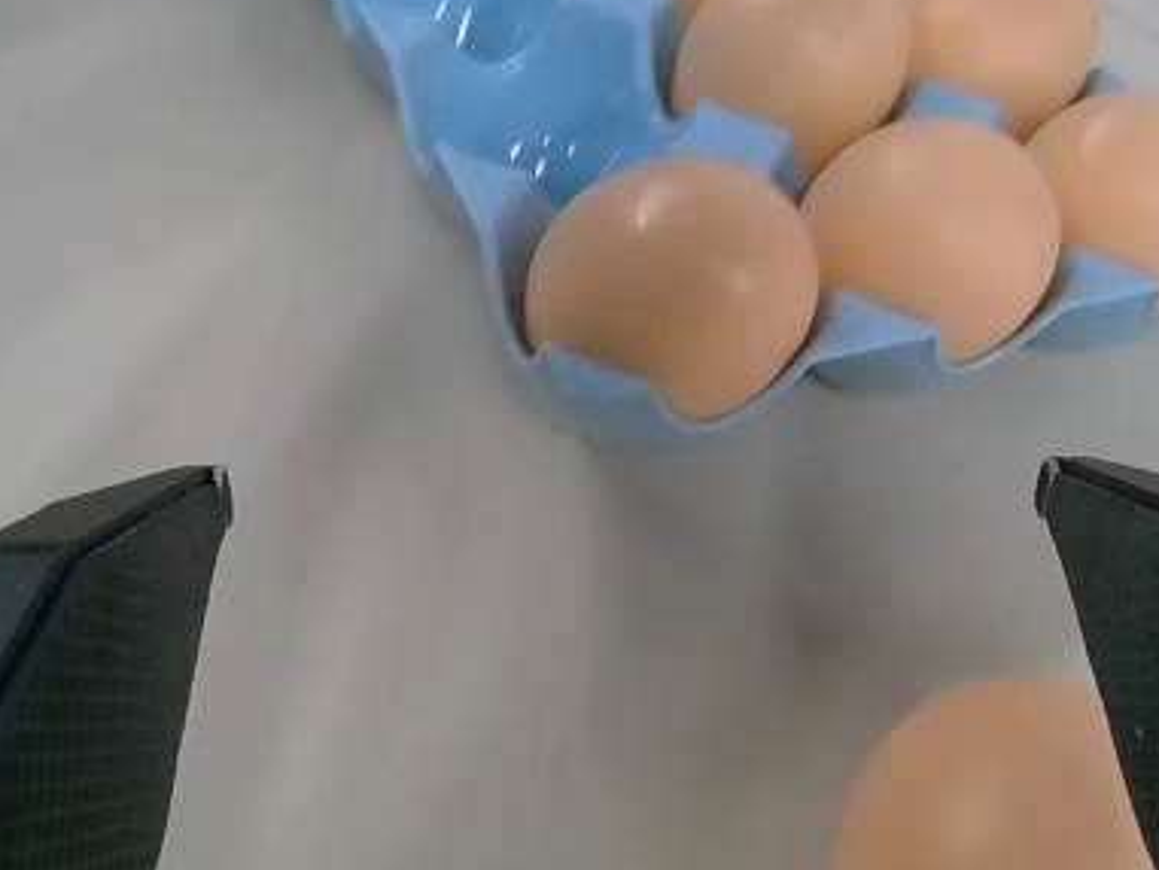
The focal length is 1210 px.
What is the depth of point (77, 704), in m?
0.07
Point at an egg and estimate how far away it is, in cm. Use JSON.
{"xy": [670, 278], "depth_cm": 17.2}
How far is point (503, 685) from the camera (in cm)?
16.2
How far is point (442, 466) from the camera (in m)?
0.19
